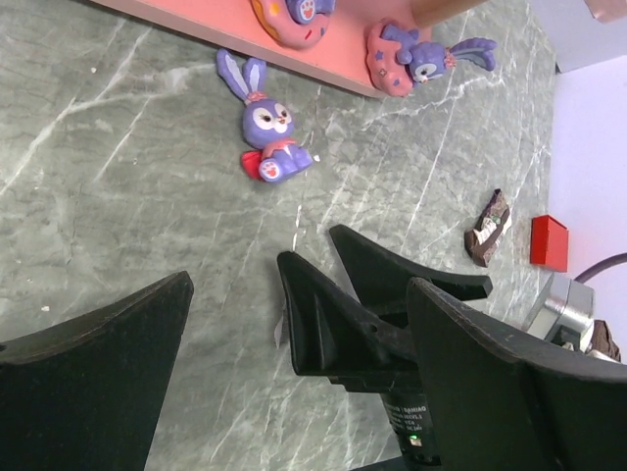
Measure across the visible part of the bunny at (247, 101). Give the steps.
Physical size ≈ 9.2 cm
Endpoints: (221, 49), (286, 179)
Apparent size = √((286 - 221)² + (179 - 49)²) = 145 px
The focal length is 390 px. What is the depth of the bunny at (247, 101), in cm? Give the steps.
Distance = focal length × physical size / apparent size = 390 × 9.2 / 145 = 24.7 cm
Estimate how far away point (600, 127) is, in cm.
72.9
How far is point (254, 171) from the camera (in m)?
0.261
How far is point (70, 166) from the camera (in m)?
0.195
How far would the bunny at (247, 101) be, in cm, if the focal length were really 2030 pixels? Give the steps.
Distance = focal length × physical size / apparent size = 2030 × 9.2 / 145 = 128.8 cm
